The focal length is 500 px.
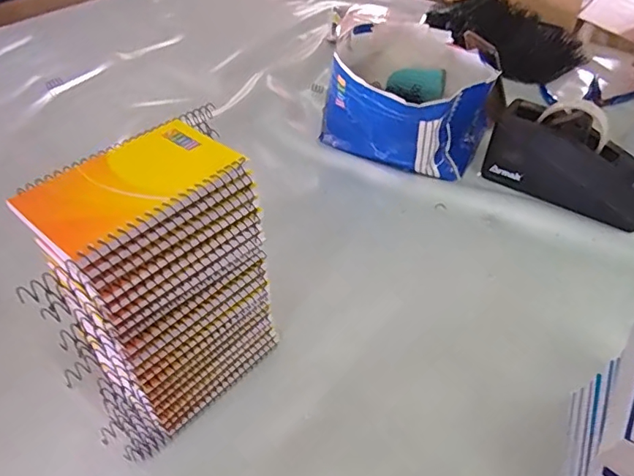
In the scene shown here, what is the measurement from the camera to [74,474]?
38.6cm

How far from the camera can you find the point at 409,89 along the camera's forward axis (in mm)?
732

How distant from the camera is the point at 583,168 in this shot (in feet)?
2.012

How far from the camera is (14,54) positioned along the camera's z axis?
0.925 metres

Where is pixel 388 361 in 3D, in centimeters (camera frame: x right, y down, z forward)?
(6.9, 11.8, 47.9)

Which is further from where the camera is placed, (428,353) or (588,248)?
(588,248)

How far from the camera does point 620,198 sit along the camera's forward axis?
601 mm

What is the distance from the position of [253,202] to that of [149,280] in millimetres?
93

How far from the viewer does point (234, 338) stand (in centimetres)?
43.0

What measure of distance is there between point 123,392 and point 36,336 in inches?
6.66

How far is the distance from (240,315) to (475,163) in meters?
0.430

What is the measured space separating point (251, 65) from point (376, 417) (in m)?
0.680

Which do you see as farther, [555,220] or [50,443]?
[555,220]

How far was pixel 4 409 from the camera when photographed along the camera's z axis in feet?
1.410

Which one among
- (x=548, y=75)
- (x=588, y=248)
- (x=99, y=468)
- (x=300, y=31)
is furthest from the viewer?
(x=300, y=31)

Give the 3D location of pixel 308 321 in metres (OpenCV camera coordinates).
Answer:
(-0.009, 0.085, 0.507)

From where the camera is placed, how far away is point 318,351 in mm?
486

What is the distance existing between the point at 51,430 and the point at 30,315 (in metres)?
0.115

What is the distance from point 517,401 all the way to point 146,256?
347 mm

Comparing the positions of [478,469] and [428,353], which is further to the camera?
[428,353]

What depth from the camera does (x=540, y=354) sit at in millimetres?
478

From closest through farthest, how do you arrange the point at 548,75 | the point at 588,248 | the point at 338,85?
1. the point at 588,248
2. the point at 338,85
3. the point at 548,75

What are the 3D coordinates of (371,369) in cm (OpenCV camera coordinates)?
(5.1, 12.4, 47.3)
